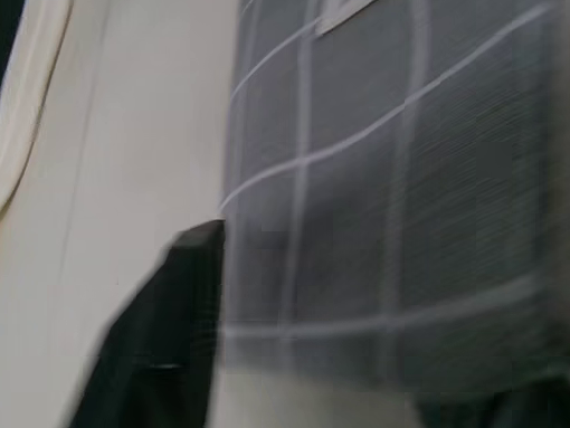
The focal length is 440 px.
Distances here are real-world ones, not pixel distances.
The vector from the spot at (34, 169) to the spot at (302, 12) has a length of 15 in.
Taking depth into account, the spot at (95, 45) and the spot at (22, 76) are 5 in apart.
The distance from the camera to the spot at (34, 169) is 16 in.
